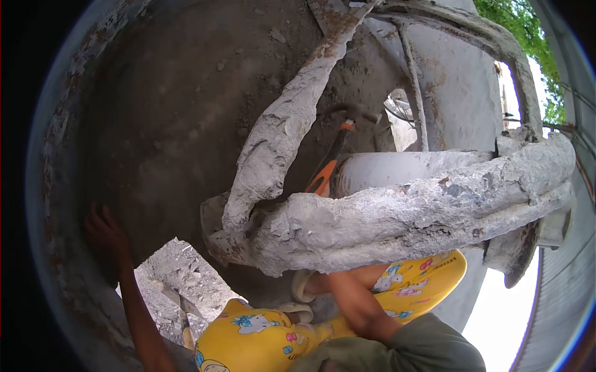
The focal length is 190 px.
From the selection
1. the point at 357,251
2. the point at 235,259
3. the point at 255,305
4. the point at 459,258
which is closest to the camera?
the point at 357,251

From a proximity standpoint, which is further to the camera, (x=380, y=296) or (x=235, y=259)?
(x=380, y=296)

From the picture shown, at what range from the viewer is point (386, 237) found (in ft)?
0.434

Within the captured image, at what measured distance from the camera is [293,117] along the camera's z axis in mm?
153

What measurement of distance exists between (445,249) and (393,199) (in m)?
0.056

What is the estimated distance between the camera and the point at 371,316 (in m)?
0.285

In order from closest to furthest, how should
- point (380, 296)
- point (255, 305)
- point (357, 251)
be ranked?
point (357, 251)
point (380, 296)
point (255, 305)

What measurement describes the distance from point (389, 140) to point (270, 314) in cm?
70.4

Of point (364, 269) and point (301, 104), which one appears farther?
point (364, 269)

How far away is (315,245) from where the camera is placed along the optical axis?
154 mm

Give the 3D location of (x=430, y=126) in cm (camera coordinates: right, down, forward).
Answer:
(59.4, -34.1, 85.3)

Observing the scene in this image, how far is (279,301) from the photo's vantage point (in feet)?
1.533

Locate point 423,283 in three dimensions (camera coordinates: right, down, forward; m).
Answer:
(0.221, 0.199, 0.324)

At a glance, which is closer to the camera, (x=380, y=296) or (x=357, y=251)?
(x=357, y=251)

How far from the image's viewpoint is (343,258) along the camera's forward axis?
5.94 inches

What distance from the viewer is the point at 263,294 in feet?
1.424

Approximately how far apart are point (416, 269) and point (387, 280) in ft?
0.224

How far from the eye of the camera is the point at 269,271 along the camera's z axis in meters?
0.192

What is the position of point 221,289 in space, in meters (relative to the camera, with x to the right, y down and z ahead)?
(-0.546, 0.558, 0.863)

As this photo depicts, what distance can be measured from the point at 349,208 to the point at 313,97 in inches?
4.19

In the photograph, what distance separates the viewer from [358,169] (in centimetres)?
39.4

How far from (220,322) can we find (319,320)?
541 mm

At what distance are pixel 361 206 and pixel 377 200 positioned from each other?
0.042 ft
